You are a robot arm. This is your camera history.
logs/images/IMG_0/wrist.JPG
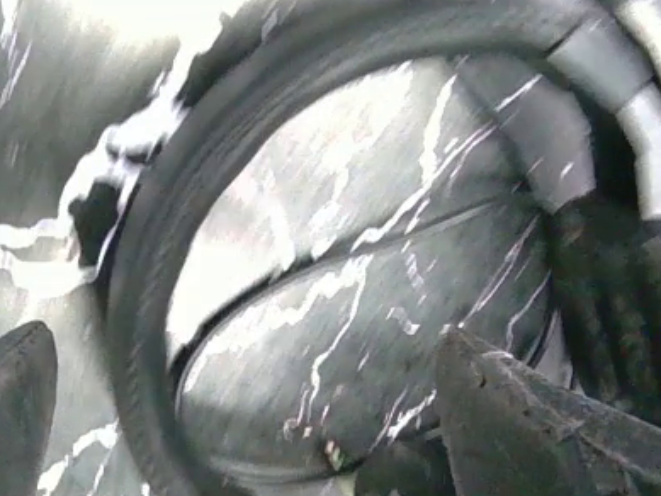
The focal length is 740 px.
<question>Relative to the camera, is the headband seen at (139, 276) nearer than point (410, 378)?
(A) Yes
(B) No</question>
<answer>A</answer>
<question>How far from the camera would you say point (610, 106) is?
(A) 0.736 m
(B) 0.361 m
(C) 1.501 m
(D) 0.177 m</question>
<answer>D</answer>
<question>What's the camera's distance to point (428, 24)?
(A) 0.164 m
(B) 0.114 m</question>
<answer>A</answer>
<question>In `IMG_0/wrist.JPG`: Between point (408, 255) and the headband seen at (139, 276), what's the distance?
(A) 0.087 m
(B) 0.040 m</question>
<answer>A</answer>
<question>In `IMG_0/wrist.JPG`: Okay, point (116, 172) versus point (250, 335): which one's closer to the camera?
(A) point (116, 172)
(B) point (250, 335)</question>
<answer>A</answer>
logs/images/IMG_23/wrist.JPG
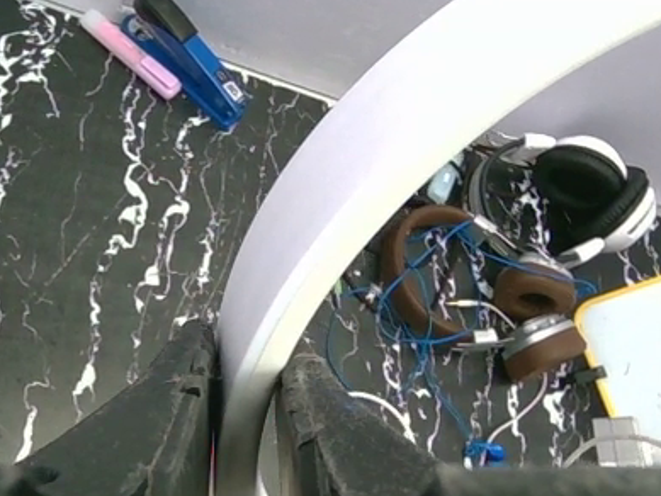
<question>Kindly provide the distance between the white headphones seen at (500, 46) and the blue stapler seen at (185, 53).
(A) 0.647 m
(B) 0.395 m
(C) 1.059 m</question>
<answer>A</answer>
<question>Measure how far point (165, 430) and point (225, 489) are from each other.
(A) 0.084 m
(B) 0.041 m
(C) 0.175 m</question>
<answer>B</answer>
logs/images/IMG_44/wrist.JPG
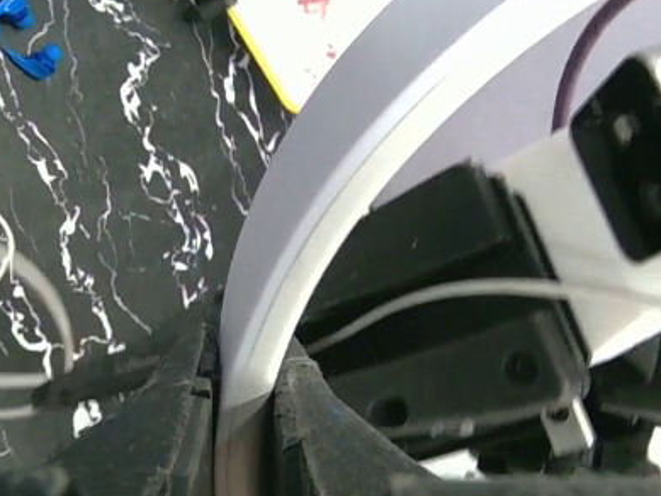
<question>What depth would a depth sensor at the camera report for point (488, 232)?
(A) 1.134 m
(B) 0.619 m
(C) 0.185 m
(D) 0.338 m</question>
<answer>C</answer>
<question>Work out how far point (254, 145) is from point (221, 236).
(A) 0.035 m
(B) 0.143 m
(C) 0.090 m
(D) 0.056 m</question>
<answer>C</answer>
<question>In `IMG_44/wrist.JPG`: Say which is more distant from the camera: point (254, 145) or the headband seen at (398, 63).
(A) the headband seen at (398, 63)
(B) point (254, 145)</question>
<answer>B</answer>
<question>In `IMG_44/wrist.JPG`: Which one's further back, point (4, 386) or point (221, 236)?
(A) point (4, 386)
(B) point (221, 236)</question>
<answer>B</answer>
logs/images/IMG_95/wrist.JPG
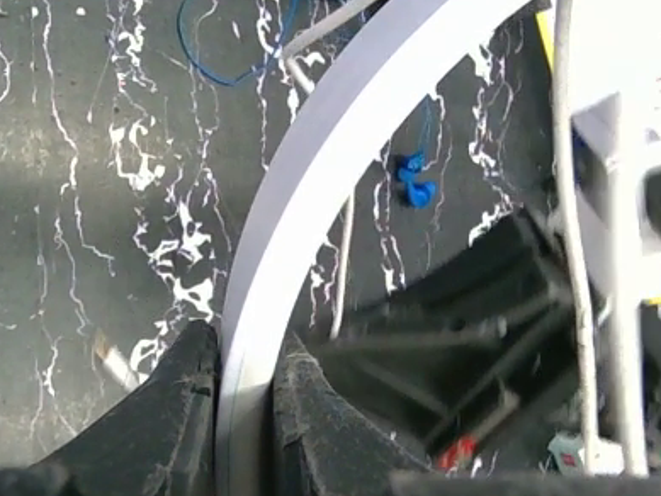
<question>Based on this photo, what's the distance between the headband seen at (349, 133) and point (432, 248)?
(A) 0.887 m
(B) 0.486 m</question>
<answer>B</answer>
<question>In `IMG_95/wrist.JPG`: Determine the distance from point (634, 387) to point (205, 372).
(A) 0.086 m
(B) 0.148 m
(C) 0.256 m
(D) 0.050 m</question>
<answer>C</answer>
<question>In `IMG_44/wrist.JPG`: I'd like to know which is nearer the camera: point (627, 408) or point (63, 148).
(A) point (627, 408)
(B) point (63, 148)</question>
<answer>A</answer>
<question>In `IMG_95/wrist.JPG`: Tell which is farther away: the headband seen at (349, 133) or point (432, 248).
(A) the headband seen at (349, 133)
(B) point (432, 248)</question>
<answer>B</answer>
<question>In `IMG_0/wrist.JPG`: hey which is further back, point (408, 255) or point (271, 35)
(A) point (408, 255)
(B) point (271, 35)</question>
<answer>A</answer>
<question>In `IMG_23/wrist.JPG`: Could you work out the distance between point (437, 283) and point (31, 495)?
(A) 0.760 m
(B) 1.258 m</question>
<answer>A</answer>
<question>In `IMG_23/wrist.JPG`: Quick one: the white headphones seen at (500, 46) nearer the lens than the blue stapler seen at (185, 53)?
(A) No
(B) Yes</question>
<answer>B</answer>
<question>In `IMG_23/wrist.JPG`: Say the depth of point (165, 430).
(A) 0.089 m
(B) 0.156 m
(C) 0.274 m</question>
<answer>A</answer>
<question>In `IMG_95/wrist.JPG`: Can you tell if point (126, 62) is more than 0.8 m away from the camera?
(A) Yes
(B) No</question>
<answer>B</answer>
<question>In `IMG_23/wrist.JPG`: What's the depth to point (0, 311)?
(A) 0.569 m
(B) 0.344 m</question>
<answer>A</answer>
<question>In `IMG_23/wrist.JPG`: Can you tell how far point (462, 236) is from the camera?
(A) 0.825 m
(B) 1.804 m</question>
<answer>A</answer>
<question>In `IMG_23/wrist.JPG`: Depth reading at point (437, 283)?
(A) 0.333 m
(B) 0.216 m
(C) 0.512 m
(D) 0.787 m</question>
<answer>D</answer>
